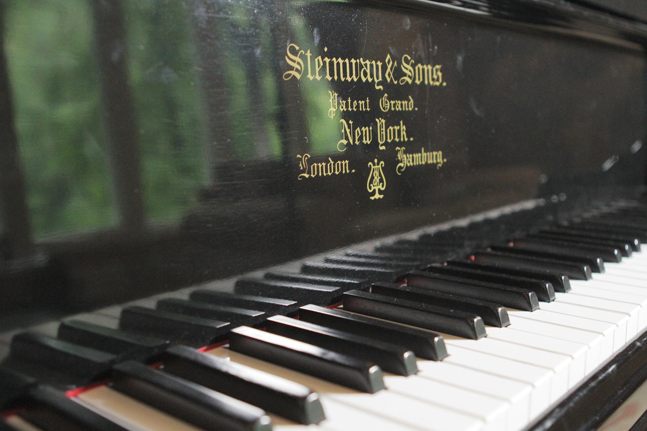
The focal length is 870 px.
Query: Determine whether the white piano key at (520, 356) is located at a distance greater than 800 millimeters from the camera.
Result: no
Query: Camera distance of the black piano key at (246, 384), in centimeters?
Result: 34.7 centimeters
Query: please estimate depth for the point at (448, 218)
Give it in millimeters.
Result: 558 millimeters
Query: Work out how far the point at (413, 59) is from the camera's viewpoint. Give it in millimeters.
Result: 519 millimeters
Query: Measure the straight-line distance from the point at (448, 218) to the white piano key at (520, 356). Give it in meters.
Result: 0.189 meters
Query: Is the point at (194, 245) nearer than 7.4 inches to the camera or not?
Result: no
